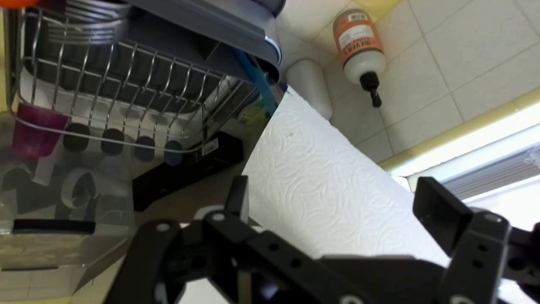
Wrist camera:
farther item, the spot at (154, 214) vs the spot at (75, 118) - the spot at (154, 214)
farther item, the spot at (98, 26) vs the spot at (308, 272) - the spot at (98, 26)
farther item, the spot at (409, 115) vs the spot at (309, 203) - the spot at (409, 115)
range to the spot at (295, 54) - 24.1 inches
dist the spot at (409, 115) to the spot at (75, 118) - 23.5 inches
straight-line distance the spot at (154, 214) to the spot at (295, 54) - 36.1 inches
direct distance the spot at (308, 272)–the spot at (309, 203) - 9.6 inches
